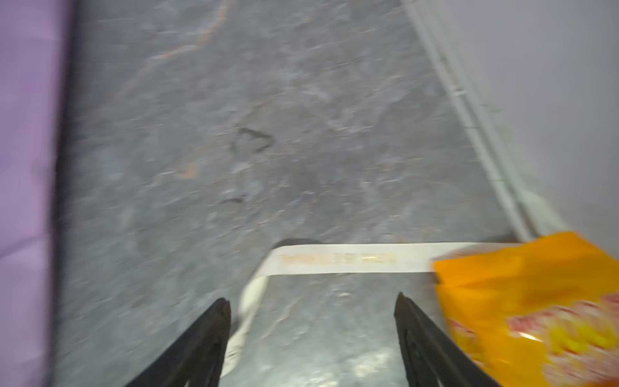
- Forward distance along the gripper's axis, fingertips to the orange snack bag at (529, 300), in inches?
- 1.8 inches
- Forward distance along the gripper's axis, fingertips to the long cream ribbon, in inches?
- 3.9 inches
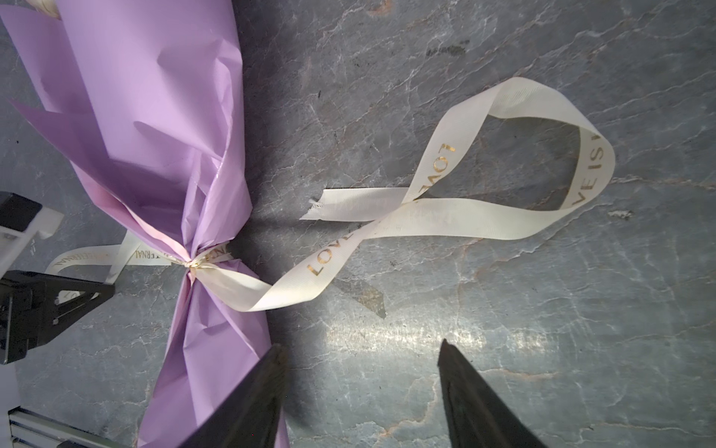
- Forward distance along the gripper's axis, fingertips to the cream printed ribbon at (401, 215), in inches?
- 4.3 inches
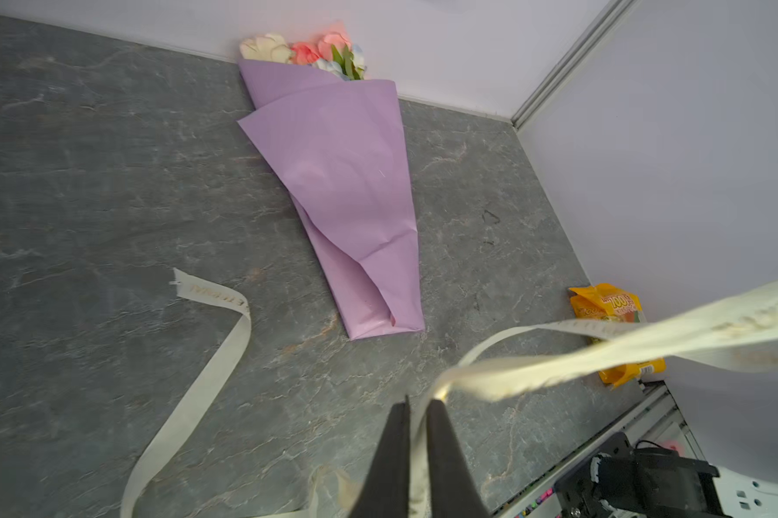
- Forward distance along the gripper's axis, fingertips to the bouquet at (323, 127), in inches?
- 16.2 inches
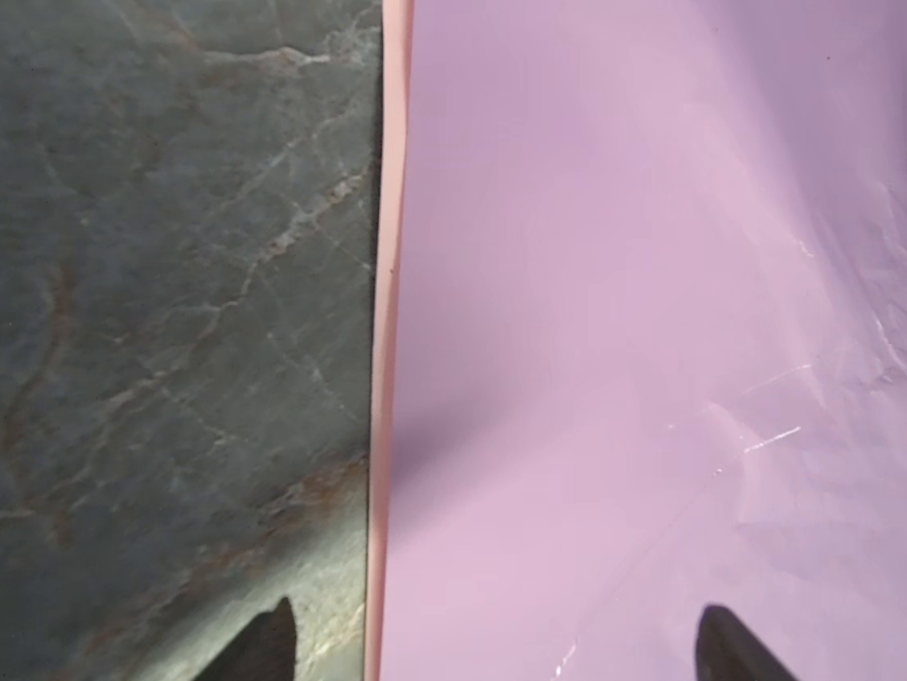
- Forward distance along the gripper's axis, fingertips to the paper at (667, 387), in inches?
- 3.1 inches
